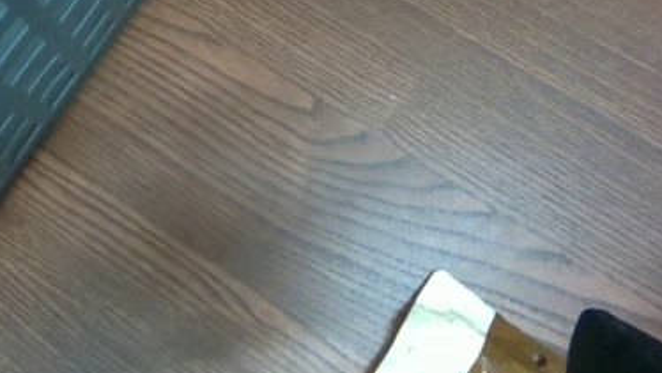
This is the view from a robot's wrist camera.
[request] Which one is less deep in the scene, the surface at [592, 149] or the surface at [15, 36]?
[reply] The surface at [15, 36]
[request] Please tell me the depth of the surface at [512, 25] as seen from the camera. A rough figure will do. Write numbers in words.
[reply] Three hundred eighty-six millimetres
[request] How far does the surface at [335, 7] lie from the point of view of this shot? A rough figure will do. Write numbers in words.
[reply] Three hundred seventy-five millimetres
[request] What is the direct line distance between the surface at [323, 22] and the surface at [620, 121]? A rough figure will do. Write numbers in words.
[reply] Two hundred millimetres
